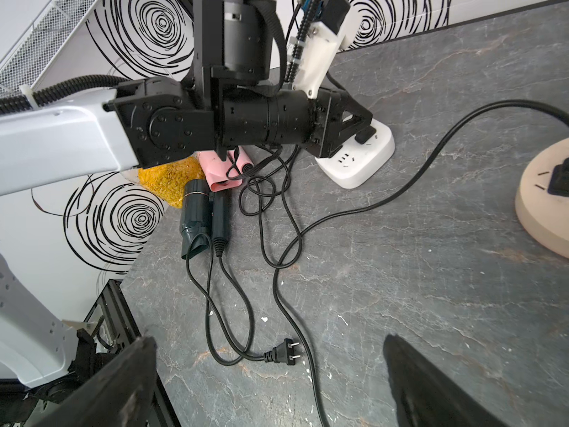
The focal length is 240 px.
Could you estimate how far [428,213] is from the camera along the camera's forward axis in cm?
29.4

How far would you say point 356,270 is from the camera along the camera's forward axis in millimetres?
310

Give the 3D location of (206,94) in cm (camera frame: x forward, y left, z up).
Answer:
(21.5, 7.2, 10.2)

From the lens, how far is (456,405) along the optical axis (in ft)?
0.21

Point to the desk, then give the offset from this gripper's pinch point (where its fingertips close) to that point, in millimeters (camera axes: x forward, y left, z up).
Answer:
(435, 267), offset (171, -167, -3)

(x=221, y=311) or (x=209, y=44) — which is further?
(x=221, y=311)

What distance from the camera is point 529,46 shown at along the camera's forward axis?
1.043 ft

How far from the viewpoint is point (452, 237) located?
0.890 ft

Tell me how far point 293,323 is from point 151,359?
249 mm

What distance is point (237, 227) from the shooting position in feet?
1.53

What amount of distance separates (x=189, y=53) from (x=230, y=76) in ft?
2.02

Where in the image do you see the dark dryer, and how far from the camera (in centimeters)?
(200, 219), 46.7 centimeters

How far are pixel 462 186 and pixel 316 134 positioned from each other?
0.18 m

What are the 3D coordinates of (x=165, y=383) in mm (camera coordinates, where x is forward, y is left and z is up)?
(394, 202, -269)

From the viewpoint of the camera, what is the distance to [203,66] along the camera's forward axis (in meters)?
0.20

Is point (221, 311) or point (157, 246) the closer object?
point (221, 311)

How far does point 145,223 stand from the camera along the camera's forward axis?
0.70 m

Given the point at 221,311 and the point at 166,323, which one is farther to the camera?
the point at 166,323

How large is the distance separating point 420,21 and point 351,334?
1.692ft
